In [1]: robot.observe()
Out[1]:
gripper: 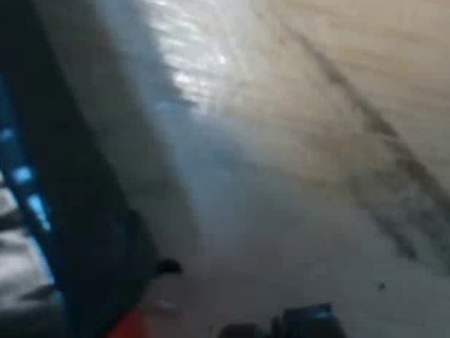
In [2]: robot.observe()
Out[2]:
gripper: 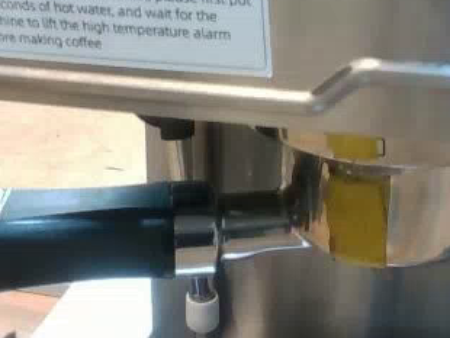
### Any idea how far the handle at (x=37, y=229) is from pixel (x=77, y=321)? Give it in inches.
7.3

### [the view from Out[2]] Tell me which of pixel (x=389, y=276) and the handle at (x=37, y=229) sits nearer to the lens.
handle at (x=37, y=229)

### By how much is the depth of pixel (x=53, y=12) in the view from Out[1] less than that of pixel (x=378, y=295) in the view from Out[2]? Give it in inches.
8.2

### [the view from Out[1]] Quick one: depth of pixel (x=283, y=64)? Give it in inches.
4.4

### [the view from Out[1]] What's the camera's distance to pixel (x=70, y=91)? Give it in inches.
4.4

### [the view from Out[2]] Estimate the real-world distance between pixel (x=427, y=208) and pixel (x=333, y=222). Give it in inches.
0.9

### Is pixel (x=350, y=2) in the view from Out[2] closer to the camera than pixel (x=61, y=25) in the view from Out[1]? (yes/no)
No

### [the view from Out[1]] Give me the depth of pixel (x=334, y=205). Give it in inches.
4.6

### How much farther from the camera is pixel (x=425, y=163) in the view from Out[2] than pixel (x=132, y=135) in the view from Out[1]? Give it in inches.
2.8

